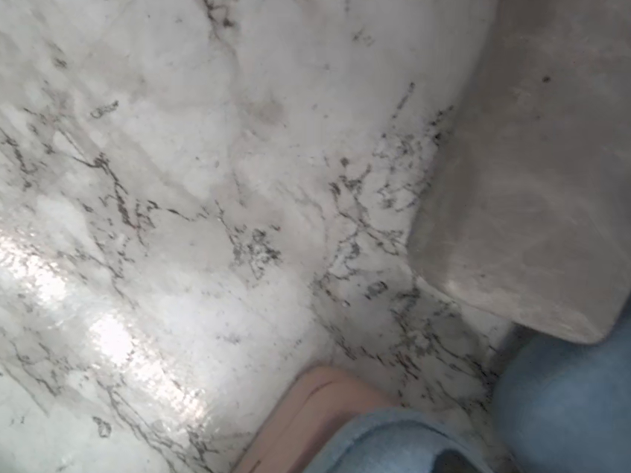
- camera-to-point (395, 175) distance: 20.2 cm
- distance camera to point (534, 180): 18.0 cm
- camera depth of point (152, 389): 19.5 cm
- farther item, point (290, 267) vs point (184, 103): point (290, 267)
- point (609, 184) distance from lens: 18.7 cm
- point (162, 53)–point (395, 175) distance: 9.8 cm
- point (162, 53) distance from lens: 16.6 cm
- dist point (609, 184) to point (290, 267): 10.7 cm
